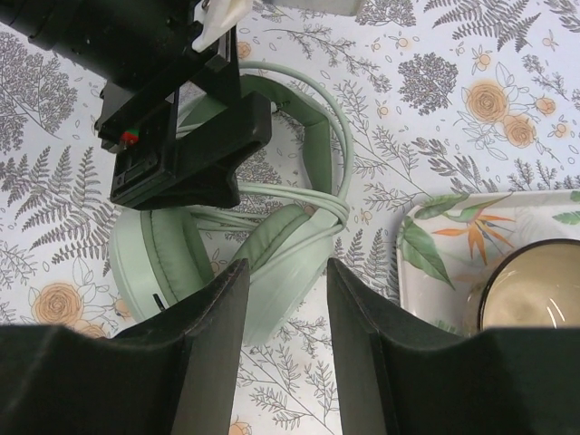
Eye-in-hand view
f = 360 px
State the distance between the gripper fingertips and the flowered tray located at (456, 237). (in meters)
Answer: 0.222
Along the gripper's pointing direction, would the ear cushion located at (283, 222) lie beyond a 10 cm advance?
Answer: Nope
